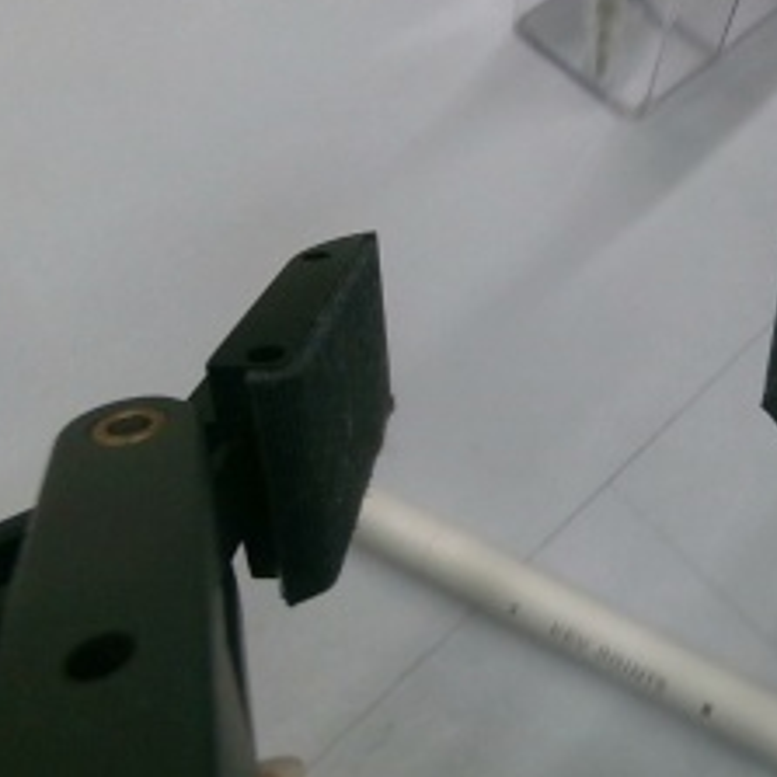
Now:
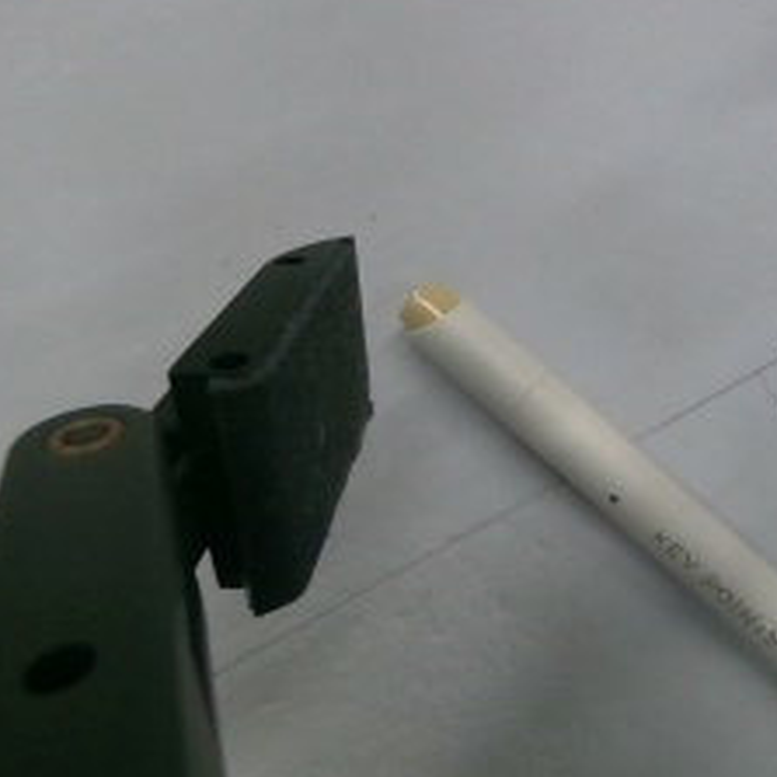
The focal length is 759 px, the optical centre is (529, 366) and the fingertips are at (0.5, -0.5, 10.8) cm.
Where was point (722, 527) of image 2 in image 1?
[606, 610]
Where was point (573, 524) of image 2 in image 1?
[492, 639]
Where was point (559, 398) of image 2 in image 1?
[455, 544]
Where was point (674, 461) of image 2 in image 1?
[560, 567]
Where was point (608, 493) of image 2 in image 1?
[508, 607]
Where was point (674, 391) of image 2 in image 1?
[548, 515]
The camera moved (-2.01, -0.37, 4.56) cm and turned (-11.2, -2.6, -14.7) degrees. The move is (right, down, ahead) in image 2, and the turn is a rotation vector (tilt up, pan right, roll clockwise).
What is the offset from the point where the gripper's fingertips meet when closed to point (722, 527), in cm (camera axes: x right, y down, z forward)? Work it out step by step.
In image 1: (606, 610)
Lens distortion: small
Corrected for the turn = (606, 610) rotated by (11.2, 2.6, 14.7) degrees = (593, 471)
Shift in x = 593 - 722 = -129 px
Pixels from centre = 593 - 529 = 64 px
Depth = (focal length · move right - pixels from centre · move ahead) / shift = (759 · (-2.01) - 64 · 4.56) / (-129) = (-1525.59 - 291.84) / (-129) = -1817.43 / (-129) = 14.1 cm
Right of the camera = (x - centre x) · depth / focal length = (722 - 529) · 14.1 / 759 = 3.6 cm
Down from the camera = (y - centre y) · depth / focal length = (527 - 366) · 14.1 / 759 = 3.0 cm
From the fingertips = (right, down, depth) - fingertips = (3.6, 3.0, 14.1) - (0.5, -0.5, 10.8) = (3.1, 3.5, 3.3) cm
If I closed now, would that point be between the fingertips? no
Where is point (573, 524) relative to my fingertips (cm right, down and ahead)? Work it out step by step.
In image 1: (492, 639)
Lens distortion: small
Corrected for the turn = (492, 639) rotated by (11.2, 2.6, 14.7) degrees = (481, 469)
Shift in x = 481 - 573 = -92 px
Pixels from centre = 481 - 529 = -48 px
Depth = (focal length · move right - pixels from centre · move ahead) / shift = (759 · (-2.01) - (-48) · 4.56) / (-92) = (-1525.59 - (-218.88)) / (-92) = -1306.71 / (-92) = 14.2 cm
Right of the camera = (x - centre x) · depth / focal length = (573 - 529) · 14.2 / 759 = 0.8 cm
Down from the camera = (y - centre y) · depth / focal length = (524 - 366) · 14.2 / 759 = 3.0 cm
From the fingertips = (right, down, depth) - fingertips = (0.8, 3.0, 14.2) - (0.5, -0.5, 10.8) = (0.3, 3.5, 3.4) cm
If I closed now, would that point be between the fingertips? no
